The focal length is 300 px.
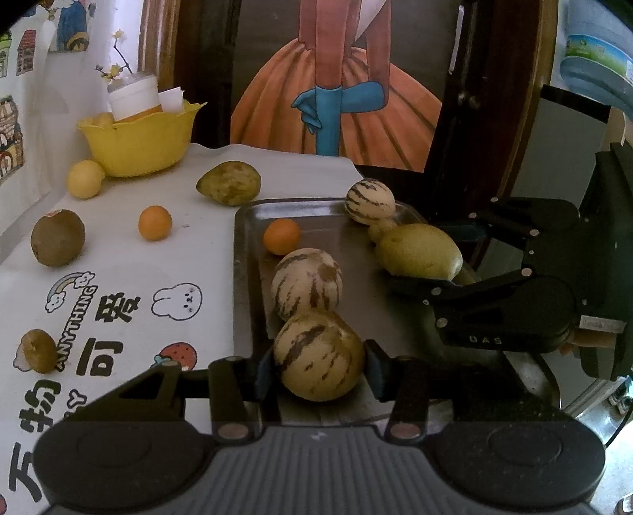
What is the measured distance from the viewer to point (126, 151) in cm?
31.9

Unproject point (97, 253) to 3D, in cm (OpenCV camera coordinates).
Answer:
(-21.7, -2.1, 22.7)

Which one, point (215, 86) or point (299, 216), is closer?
point (299, 216)

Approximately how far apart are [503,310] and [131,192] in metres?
0.43

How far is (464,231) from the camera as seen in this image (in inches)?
8.70

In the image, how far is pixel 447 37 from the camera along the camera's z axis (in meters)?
0.58

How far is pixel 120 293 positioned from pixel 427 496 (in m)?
0.24

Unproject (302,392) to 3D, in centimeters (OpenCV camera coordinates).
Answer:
(-0.8, 5.6, 13.2)

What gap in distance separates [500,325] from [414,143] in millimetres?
809

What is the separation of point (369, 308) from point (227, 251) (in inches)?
5.31

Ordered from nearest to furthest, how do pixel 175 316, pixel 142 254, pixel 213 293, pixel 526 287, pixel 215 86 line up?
1. pixel 526 287
2. pixel 175 316
3. pixel 213 293
4. pixel 142 254
5. pixel 215 86

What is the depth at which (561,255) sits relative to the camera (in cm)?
13.9

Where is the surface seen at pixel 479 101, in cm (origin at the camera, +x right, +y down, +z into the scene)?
(48.3, -52.0, 67.4)

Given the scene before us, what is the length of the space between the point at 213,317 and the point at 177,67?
1.747ft

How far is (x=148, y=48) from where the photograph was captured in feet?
1.14

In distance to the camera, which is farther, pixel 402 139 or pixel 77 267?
pixel 402 139

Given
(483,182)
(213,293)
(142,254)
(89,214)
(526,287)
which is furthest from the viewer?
(483,182)

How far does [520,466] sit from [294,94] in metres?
0.80

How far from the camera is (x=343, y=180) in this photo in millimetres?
439

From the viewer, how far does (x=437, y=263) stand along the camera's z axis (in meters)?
0.21

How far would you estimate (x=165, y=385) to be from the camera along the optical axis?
7.7 centimetres

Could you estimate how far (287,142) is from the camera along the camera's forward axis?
2.430 ft

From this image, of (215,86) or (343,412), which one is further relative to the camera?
(215,86)
